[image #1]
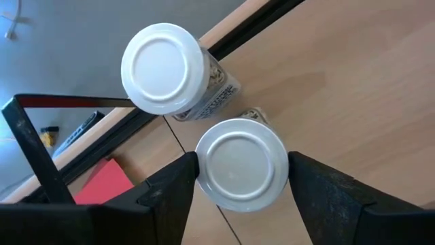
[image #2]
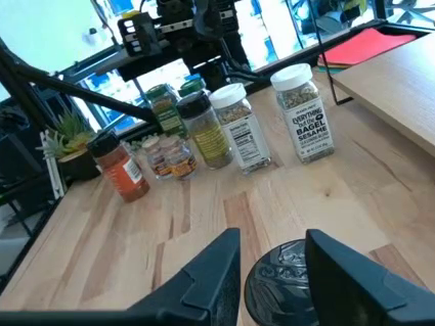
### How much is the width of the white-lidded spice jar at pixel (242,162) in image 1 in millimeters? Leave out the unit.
42

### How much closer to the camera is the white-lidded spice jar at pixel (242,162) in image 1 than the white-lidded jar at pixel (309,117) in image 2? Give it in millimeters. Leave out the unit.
270

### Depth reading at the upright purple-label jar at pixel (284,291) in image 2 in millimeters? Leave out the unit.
122

